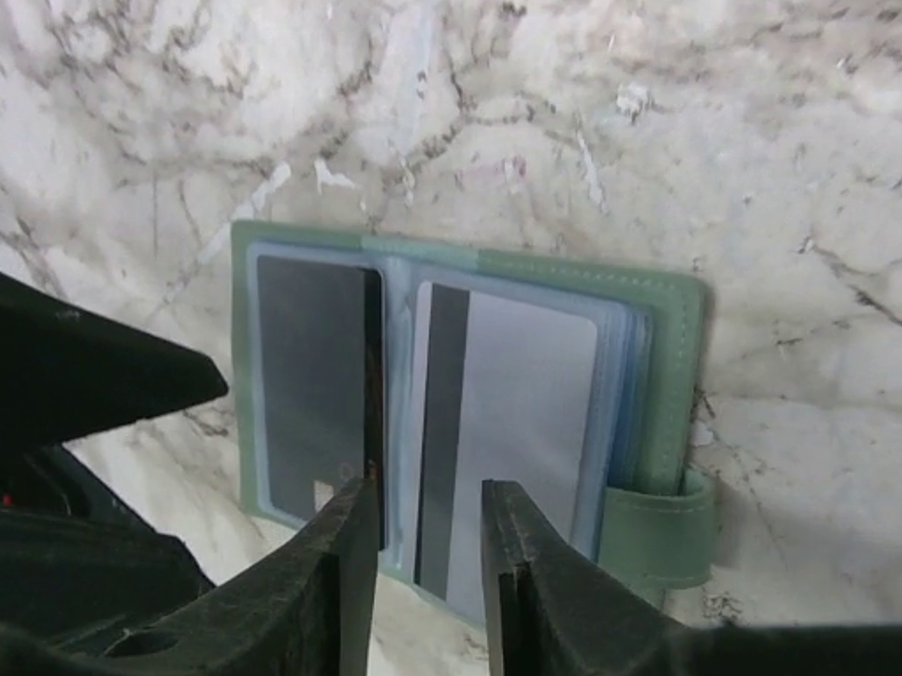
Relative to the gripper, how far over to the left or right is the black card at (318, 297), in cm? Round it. left 4 centimetres
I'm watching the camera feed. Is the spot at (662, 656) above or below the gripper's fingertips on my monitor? below
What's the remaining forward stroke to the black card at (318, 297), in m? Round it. roughly 0.09 metres
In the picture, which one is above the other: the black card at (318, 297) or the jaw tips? the black card at (318, 297)
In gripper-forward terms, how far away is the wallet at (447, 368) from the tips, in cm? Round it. roughly 5 centimetres
